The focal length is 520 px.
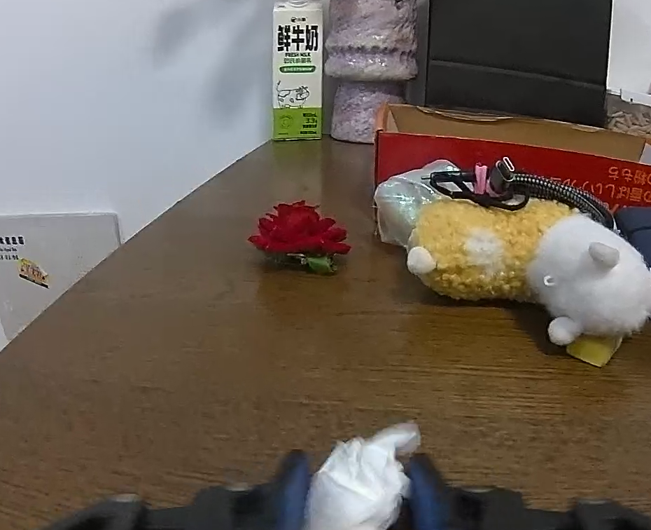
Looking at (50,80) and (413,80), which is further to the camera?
(50,80)

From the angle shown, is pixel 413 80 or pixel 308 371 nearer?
pixel 308 371

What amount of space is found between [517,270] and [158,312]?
0.647 ft

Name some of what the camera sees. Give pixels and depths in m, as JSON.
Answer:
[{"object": "table", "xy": [155, 359], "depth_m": 0.240}, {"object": "crumpled tissue", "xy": [358, 499], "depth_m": 0.129}]

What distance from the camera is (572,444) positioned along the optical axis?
180 mm

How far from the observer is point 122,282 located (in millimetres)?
321

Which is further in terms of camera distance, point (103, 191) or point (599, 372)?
point (103, 191)

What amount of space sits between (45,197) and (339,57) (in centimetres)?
71.4

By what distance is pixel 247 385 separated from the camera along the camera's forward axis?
0.222m

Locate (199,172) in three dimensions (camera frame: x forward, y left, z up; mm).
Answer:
(946, 233, 174)

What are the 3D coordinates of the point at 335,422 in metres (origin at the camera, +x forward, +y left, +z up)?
(0.198, -0.004, -0.061)

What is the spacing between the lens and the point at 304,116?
771 millimetres

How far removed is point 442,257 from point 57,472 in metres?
0.205

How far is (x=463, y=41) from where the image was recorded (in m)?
0.674

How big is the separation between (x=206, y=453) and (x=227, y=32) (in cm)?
82.0

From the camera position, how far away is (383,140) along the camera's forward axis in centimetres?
38.4

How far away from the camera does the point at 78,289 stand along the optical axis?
0.313 meters

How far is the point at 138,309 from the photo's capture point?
0.287m
